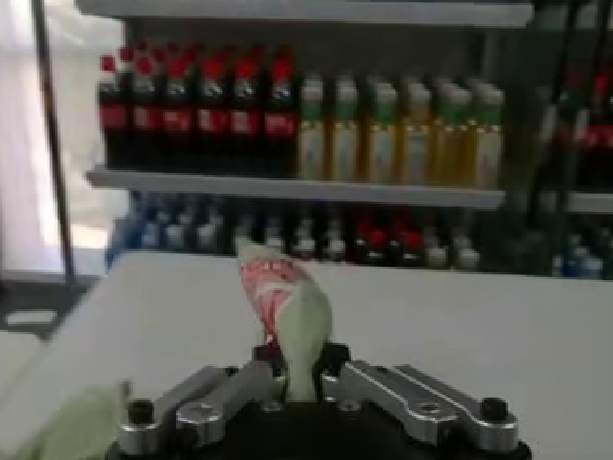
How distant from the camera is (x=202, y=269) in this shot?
0.60m

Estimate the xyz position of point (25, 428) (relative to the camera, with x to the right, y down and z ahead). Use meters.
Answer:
(-0.200, 0.141, 0.365)

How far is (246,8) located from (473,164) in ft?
1.82

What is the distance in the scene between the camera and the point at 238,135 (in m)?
1.10

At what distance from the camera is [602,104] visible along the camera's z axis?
1.09 m

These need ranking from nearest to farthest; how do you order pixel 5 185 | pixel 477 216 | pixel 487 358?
pixel 487 358 < pixel 477 216 < pixel 5 185

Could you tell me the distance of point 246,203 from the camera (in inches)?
53.07

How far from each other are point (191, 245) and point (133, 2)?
0.53 metres

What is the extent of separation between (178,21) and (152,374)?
43.93 inches

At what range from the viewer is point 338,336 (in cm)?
50.2

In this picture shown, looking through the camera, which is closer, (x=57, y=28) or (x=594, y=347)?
(x=594, y=347)

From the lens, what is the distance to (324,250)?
3.928 feet

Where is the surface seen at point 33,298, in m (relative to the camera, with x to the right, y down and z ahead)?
(-1.056, 0.265, 1.982)

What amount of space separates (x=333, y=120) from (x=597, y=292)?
0.64 meters

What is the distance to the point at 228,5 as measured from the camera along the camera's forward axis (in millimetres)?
1000

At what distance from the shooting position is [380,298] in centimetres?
56.7

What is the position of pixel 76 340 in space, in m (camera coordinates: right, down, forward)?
(-0.206, 0.099, 0.464)

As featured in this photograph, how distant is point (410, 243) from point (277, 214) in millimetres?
339

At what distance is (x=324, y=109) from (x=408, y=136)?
182 millimetres

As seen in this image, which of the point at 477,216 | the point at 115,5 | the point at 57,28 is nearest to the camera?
the point at 115,5

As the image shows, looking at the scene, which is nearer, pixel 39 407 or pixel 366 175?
pixel 39 407

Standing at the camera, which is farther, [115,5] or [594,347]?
[115,5]

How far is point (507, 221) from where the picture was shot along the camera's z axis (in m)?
1.13
